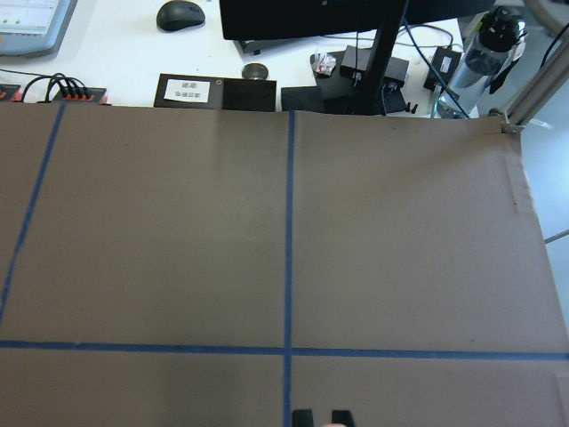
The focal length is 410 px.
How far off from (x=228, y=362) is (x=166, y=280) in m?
0.146

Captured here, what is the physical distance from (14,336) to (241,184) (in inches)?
15.00

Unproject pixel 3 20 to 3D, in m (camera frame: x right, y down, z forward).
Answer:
(-0.613, -0.415, 0.885)

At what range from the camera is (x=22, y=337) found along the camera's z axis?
554mm

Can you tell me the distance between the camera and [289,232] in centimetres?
63.5

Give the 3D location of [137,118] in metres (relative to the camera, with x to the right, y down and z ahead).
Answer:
(-0.256, -0.161, 0.710)

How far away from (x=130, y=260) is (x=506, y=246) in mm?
575

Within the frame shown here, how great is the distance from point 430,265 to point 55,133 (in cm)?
64.6

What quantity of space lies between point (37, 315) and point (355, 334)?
0.441m

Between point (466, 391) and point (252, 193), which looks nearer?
point (466, 391)

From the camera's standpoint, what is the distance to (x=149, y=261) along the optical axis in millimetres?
606

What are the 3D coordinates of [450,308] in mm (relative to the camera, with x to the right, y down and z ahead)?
(239, 140, 598)

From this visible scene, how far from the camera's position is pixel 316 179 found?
0.676 metres

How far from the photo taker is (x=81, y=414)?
520mm

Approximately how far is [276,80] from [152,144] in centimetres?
27.6

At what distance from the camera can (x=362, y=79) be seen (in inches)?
31.11

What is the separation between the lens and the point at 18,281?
58.5 centimetres

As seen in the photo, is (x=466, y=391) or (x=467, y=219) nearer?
(x=466, y=391)

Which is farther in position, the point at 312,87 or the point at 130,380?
the point at 312,87

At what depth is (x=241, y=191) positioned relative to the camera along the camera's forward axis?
0.661m

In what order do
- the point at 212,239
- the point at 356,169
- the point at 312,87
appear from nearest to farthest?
the point at 212,239
the point at 356,169
the point at 312,87

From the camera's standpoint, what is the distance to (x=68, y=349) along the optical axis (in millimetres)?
551

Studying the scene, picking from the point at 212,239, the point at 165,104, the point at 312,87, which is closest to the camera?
the point at 212,239
